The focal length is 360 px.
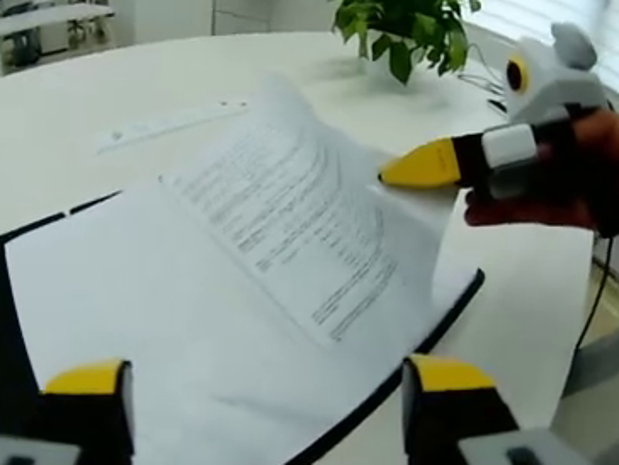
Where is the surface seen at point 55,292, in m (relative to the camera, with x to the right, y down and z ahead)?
(-0.204, 0.054, 0.237)

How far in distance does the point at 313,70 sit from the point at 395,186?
0.707 m

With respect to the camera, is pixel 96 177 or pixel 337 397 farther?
pixel 96 177

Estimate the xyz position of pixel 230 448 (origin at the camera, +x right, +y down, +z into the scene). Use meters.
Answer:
(-0.043, 0.130, 0.182)

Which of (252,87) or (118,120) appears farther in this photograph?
(252,87)

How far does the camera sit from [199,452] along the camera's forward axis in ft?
0.580

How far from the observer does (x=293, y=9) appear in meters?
2.672

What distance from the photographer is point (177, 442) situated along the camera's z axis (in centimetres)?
17.8

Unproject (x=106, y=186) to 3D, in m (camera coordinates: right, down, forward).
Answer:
(-0.227, -0.049, 0.354)

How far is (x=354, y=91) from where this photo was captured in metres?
0.736

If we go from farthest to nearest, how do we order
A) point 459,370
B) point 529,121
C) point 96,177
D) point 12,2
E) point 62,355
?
point 12,2 > point 96,177 > point 529,121 > point 62,355 > point 459,370

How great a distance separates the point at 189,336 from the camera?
236 mm

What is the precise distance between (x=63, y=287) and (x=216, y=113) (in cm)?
38.8

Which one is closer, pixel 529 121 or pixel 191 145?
pixel 529 121

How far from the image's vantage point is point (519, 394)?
0.240 metres

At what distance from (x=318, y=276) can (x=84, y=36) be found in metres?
5.267

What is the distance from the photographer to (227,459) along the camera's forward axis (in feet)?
0.581

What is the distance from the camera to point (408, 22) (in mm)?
710

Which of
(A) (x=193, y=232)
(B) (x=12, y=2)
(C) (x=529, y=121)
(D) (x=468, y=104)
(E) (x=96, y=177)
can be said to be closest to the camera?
(C) (x=529, y=121)

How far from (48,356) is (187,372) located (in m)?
0.106

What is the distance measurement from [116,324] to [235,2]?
365.5 cm

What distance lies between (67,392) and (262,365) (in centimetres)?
16.8

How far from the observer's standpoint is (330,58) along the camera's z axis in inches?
38.06
